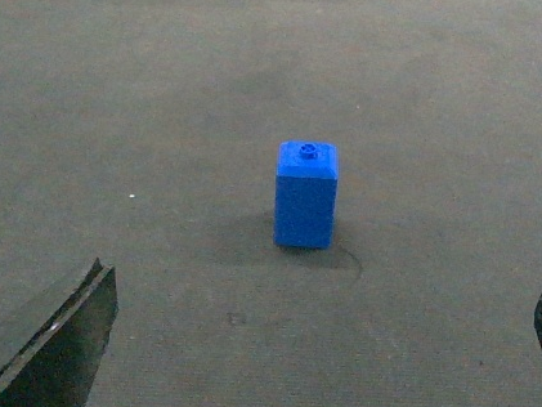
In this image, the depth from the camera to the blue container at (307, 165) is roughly 38.4 cm.
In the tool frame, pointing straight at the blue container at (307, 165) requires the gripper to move down.
